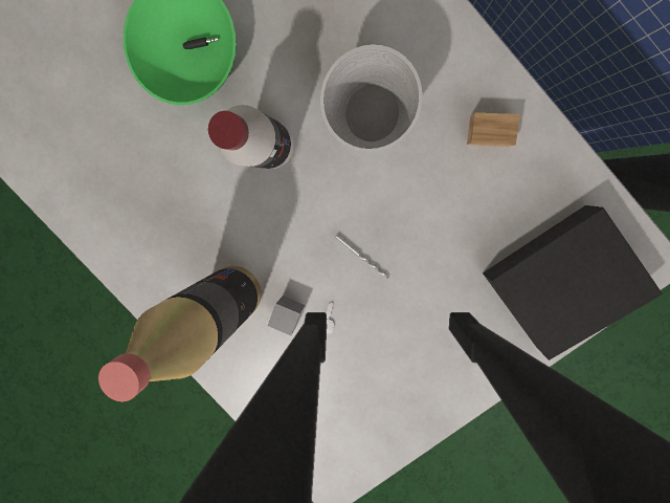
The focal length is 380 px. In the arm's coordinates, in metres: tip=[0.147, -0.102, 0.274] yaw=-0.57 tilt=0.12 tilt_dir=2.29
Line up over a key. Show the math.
Key: pixel (329, 320)
Where the gripper would land: (382, 232)
Error right in the picture ~ -0.062 m
Error up in the picture ~ -0.109 m
Picture right, in the arm's axes = (cos(yaw), sin(yaw)) = (cos(-0.57), sin(-0.57)) = (0.842, -0.540)
Picture up, in the arm's axes = (-sin(yaw), cos(yaw)) = (0.540, 0.842)
Move = error right * picture right + error up * picture up = -0.062 * (0.842, -0.540) + (-0.109) * (0.540, 0.842) = (-0.111, -0.058) m
Target = tip + move = (0.147, -0.102) + (-0.111, -0.058) = (0.036, -0.160) m
Distance to move = sqrt((-0.111)**2 + (-0.058)**2) = 0.125 m
Already lined up (within 0.02 m)? 0.125 >= 0.02, so no
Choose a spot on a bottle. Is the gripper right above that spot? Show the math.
Bottle: pixel (250, 137)
Where the gripper would land: (382, 232)
Error right in the picture ~ -0.115 m
Error up in the picture ~ 0.095 m
Picture right, in the arm's axes = (cos(yaw), sin(yaw)) = (cos(-0.57), sin(-0.57)) = (0.842, -0.540)
Picture up, in the arm's axes = (-sin(yaw), cos(yaw)) = (0.540, 0.842)
Move = error right * picture right + error up * picture up = -0.115 * (0.842, -0.540) + 0.095 * (0.540, 0.842) = (-0.046, 0.142) m
Target = tip + move = (0.147, -0.102) + (-0.046, 0.142) = (0.101, 0.040) m
Distance to move = sqrt((-0.046)**2 + 0.142**2) = 0.149 m
Lined up (within 0.02 m)? 0.149 >= 0.02, so no
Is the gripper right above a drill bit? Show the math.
Drill bit: pixel (359, 255)
Where the gripper would land: (382, 232)
Error right in the picture ~ -0.027 m
Error up in the picture ~ -0.027 m
Picture right, in the arm's axes = (cos(yaw), sin(yaw)) = (cos(-0.57), sin(-0.57)) = (0.842, -0.540)
Picture up, in the arm's axes = (-sin(yaw), cos(yaw)) = (0.540, 0.842)
Move = error right * picture right + error up * picture up = -0.027 * (0.842, -0.540) + (-0.027) * (0.540, 0.842) = (-0.037, -0.008) m
Target = tip + move = (0.147, -0.102) + (-0.037, -0.008) = (0.110, -0.110) m
Distance to move = sqrt((-0.037)**2 + (-0.008)**2) = 0.038 m
Lined up (within 0.02 m)? 0.038 >= 0.02, so no
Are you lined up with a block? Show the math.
Block: pixel (286, 315)
Where the gripper would land: (382, 232)
Error right in the picture ~ -0.109 m
Error up in the picture ~ -0.095 m
Picture right, in the arm's axes = (cos(yaw), sin(yaw)) = (cos(-0.57), sin(-0.57)) = (0.842, -0.540)
Picture up, in the arm's axes = (-sin(yaw), cos(yaw)) = (0.540, 0.842)
Move = error right * picture right + error up * picture up = -0.109 * (0.842, -0.540) + (-0.095) * (0.540, 0.842) = (-0.143, -0.021) m
Target = tip + move = (0.147, -0.102) + (-0.143, -0.021) = (0.004, -0.123) m
Distance to move = sqrt((-0.143)**2 + (-0.021)**2) = 0.145 m
Lined up (within 0.02 m)? 0.145 >= 0.02, so no
